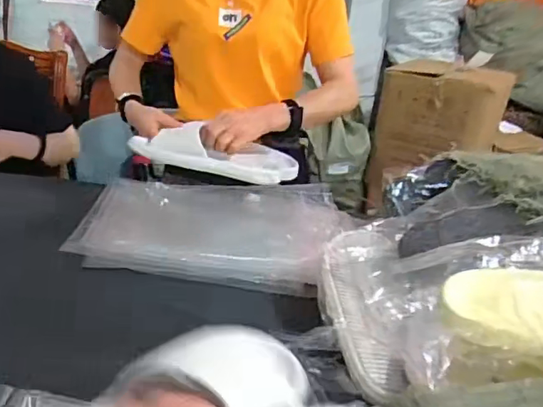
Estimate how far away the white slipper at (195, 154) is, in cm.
88.1
